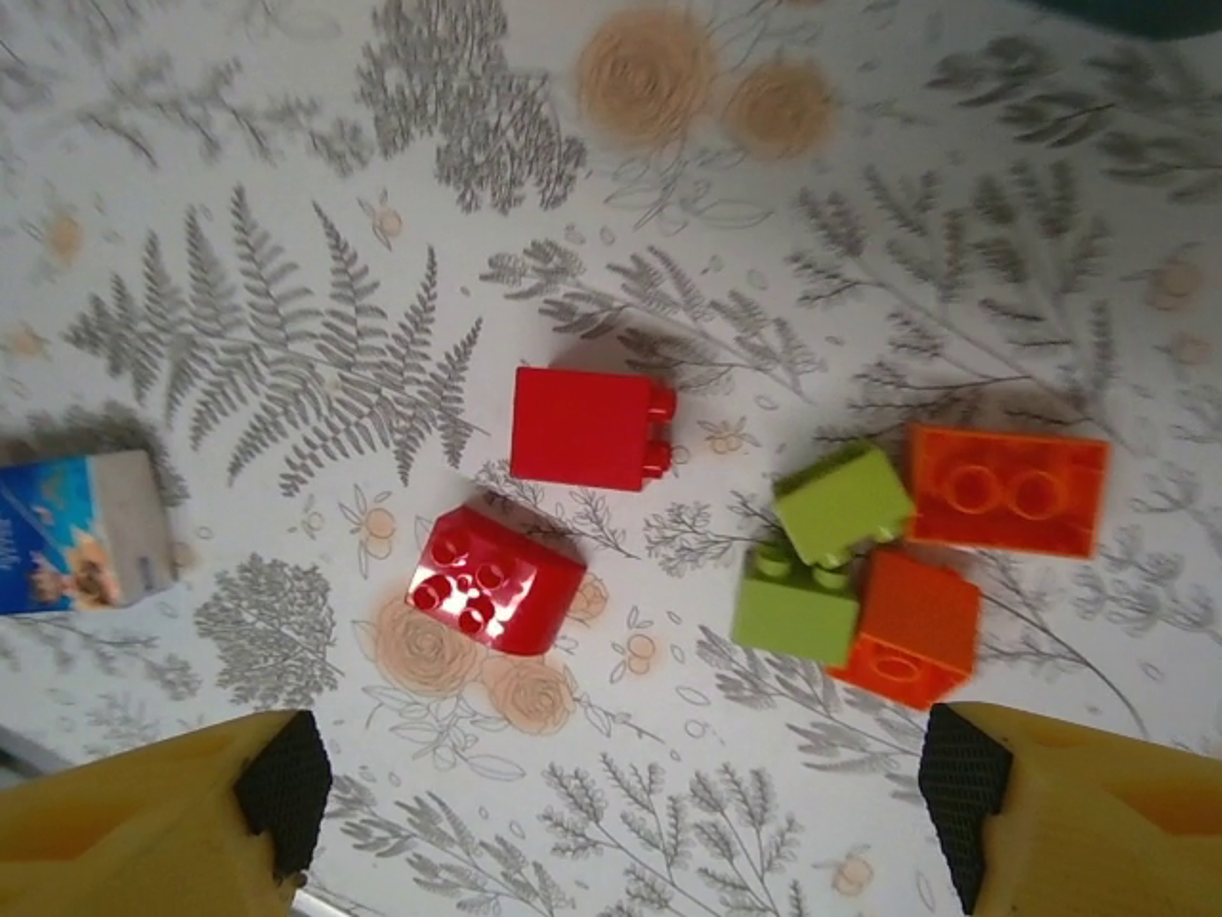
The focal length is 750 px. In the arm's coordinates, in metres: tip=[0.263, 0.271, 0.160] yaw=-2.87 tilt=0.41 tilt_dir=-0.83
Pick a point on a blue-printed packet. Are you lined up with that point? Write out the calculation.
Blue-printed packet: at (79, 526)
Where the gripper would land: (707, 536)
Gap right in the image ≈ -0.204 m
Gap up in the image ≈ 0.004 m
Image right, in the arm's axes = (cos(yaw), sin(yaw)) = (cos(-2.87), sin(-2.87)) = (-0.963, -0.268)
Image up, in the arm's axes = (-sin(yaw), cos(yaw)) = (0.268, -0.963)
Move = gap right × image right + gap up × image up = -0.204 × (-0.963, -0.268) + 0.004 × (0.268, -0.963) = (0.198, 0.051) m
New position = tip + move = (0.263, 0.271) + (0.198, 0.051) = (0.461, 0.322) m
Distance to move = √(0.198² + 0.051²) = 0.204 m
Lined up (within 0.02 m)? 0.204 ≥ 0.02, so no
